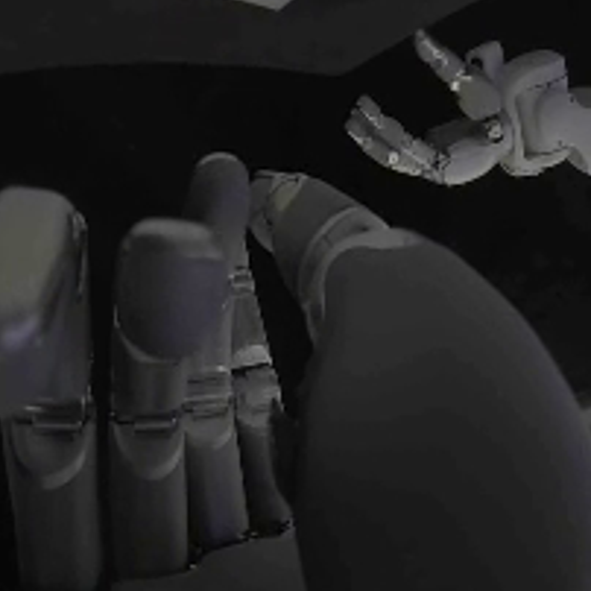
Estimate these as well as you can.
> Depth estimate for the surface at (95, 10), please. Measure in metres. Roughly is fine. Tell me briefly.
The distance from the camera to the surface at (95, 10) is 0.29 metres.
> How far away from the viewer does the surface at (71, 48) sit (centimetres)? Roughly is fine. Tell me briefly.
The range from the camera to the surface at (71, 48) is 31 centimetres.
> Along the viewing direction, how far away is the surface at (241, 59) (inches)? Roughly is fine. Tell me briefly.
From where the picture was taken, the surface at (241, 59) is about 21 inches away.
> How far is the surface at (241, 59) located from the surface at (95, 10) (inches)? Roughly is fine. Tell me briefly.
As the crow flies, the surface at (241, 59) to the surface at (95, 10) is 11 inches.
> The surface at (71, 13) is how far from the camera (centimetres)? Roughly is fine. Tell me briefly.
The z-distance from the camera to the surface at (71, 13) is 27 centimetres.
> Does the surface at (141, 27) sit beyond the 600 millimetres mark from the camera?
No
